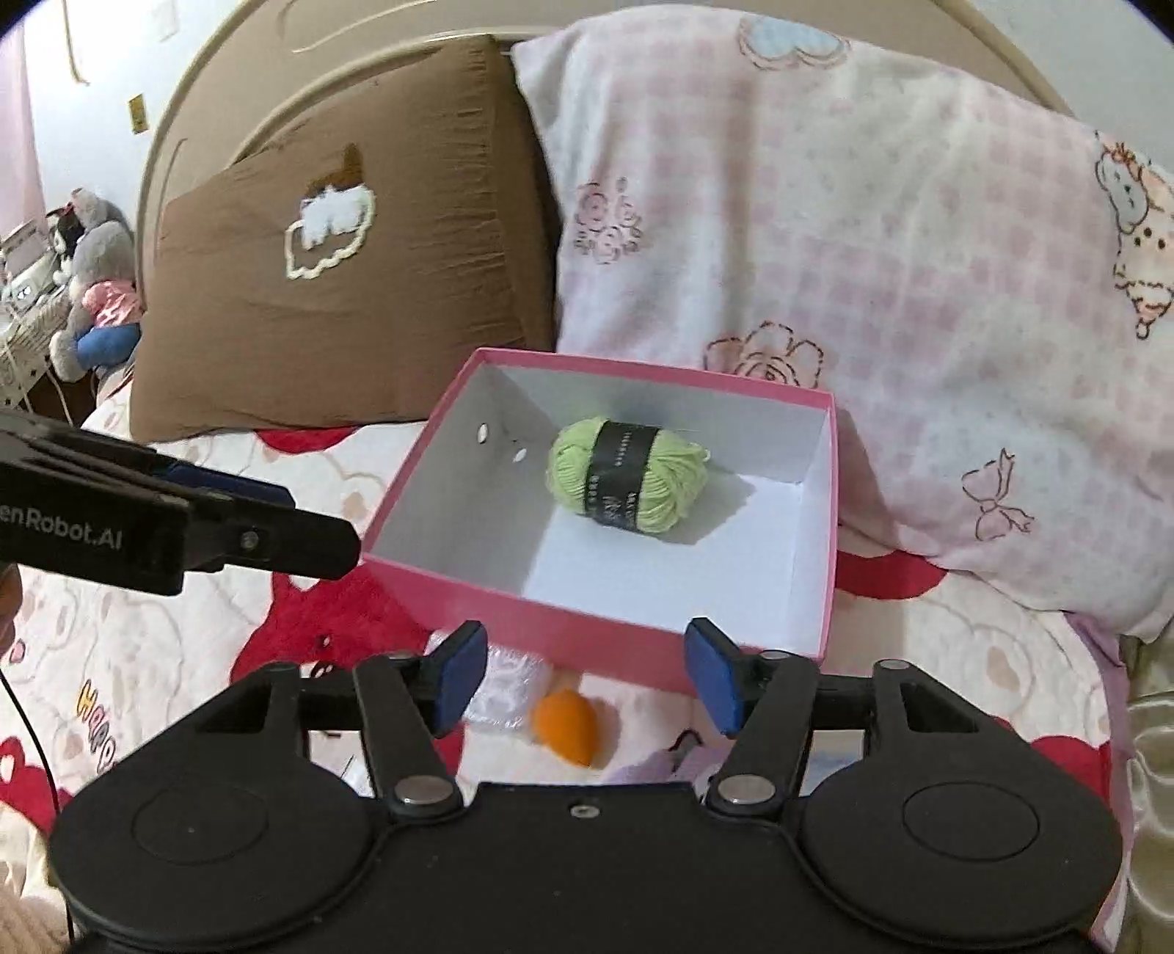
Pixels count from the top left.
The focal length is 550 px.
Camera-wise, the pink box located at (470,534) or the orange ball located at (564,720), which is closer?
the orange ball
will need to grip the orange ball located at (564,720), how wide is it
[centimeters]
Approximately 4.7 centimeters.
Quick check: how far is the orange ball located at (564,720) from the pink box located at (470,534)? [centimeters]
Just about 18.8 centimeters.
